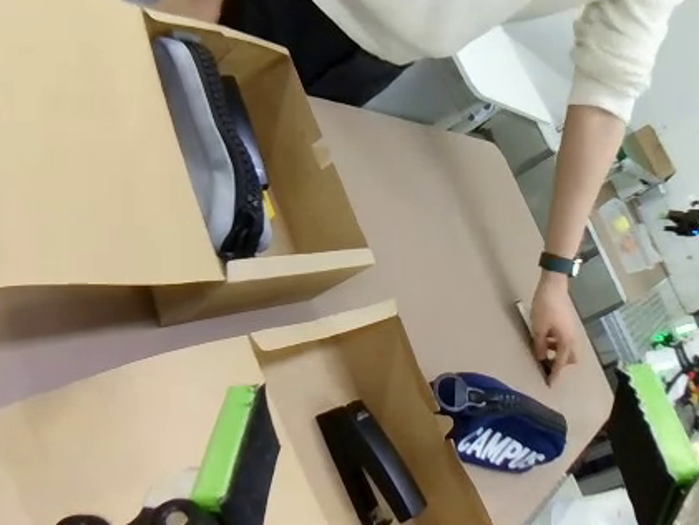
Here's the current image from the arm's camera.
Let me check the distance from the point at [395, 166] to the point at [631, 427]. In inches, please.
29.3 inches
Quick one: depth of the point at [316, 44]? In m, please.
0.839 meters
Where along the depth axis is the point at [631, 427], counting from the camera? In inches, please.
4.6 inches
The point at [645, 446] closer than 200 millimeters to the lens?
Yes
